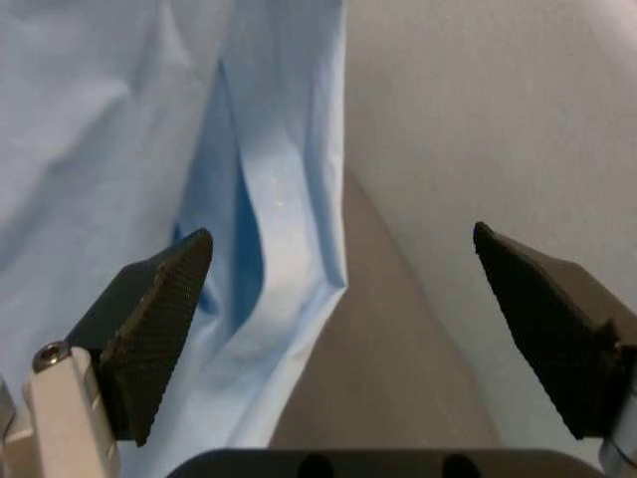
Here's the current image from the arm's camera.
Find the depth of the spot at (562, 101). (in cm) Just the number.
40.5
I want to know how far the spot at (447, 124) is from the camera. (in cm) Just the number.
48.4
At what distance from the camera does the spot at (561, 222) appear in cm? Just the number.
42.3
Estimate the real-world distance between the spot at (447, 124) and the spot at (562, 101). (in cm) Just the number.
14.0
Hey, which is nearer the camera, the spot at (613, 96) or the spot at (440, 119)?
spot at (613, 96)
Please report the distance between the lens and the spot at (409, 145). (in cm) Just the number.
52.1
